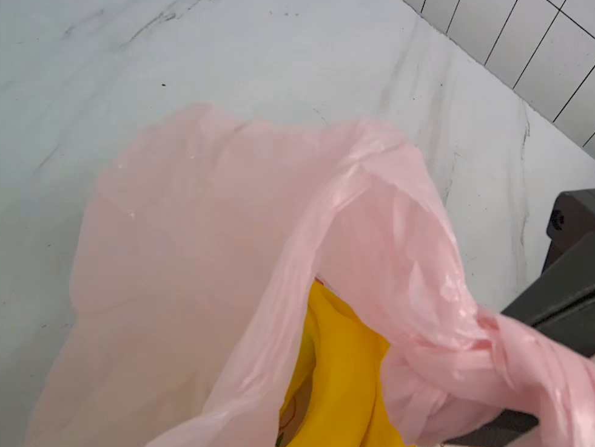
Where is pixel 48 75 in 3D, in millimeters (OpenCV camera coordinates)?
(-199, -115, 424)

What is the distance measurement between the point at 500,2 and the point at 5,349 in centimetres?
64.7

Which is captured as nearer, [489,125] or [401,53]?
[489,125]

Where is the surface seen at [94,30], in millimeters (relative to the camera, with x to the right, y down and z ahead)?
(-178, -167, 460)

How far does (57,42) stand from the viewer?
1.462ft

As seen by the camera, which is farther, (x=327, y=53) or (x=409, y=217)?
(x=327, y=53)

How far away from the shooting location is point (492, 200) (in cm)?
41.8

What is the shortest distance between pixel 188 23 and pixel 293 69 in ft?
0.371

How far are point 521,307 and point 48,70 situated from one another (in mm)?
441

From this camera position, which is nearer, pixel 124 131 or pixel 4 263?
pixel 4 263

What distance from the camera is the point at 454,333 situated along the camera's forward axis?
0.086 meters

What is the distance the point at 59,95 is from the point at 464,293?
0.412 metres

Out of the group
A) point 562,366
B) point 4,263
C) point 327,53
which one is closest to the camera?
point 562,366

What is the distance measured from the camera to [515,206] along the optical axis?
41.7 centimetres

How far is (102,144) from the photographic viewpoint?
39.3 cm

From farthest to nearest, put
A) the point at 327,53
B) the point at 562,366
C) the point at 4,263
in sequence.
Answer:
the point at 327,53
the point at 4,263
the point at 562,366

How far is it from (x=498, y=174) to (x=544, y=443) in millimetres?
426

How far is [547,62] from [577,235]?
53.9 cm

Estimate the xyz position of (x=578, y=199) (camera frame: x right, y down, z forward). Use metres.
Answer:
(0.099, -0.009, 0.125)

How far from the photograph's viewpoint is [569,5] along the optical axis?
48.6 centimetres

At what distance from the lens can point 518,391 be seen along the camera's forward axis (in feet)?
0.252

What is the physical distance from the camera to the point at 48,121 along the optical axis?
39.8cm

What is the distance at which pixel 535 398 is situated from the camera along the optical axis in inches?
2.90
